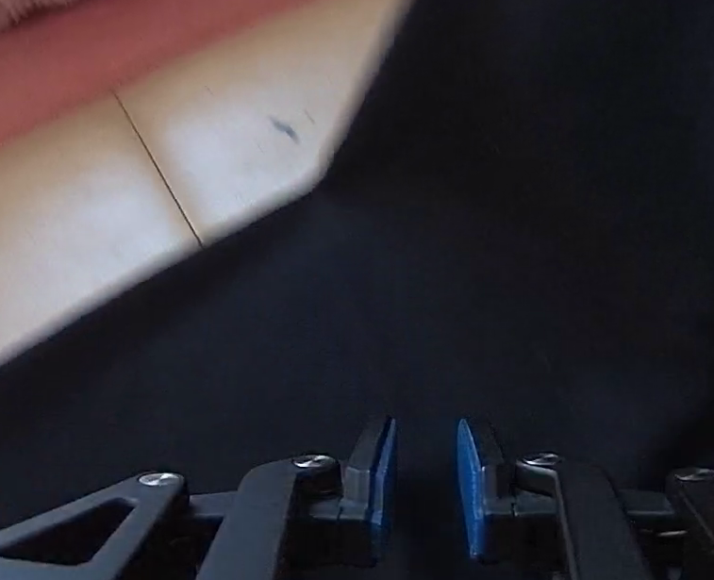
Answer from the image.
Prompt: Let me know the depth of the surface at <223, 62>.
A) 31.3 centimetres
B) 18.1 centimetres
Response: A)

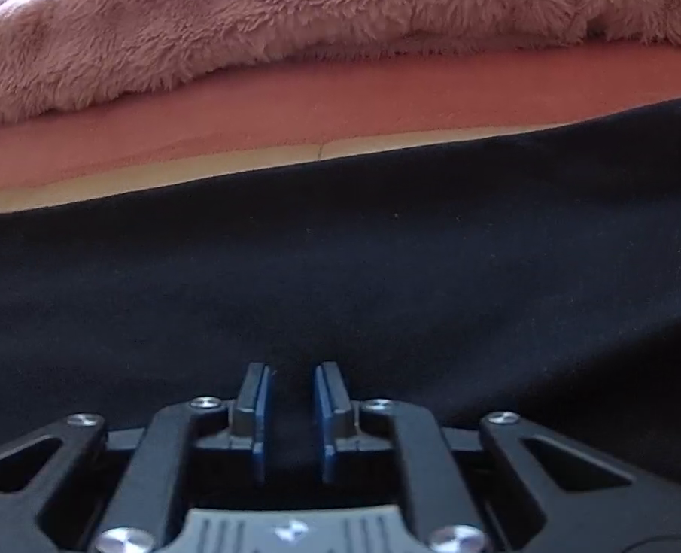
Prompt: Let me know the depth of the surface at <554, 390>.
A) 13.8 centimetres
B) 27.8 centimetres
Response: A)

